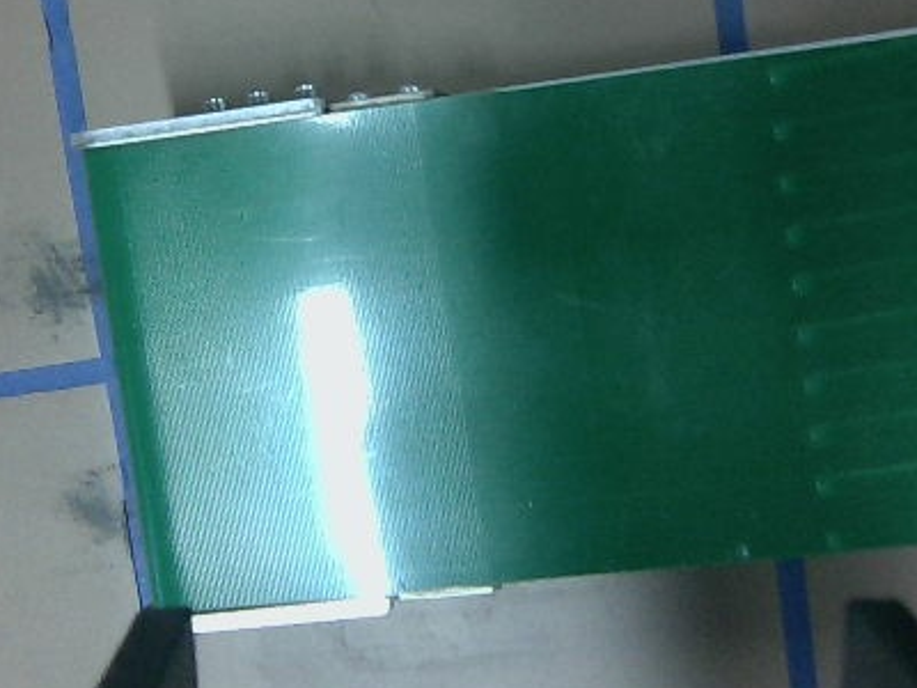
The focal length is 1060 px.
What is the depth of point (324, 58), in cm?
38.4
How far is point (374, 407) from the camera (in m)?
0.324
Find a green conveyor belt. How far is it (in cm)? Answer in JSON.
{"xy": [801, 301], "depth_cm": 31.0}
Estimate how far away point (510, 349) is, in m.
0.319
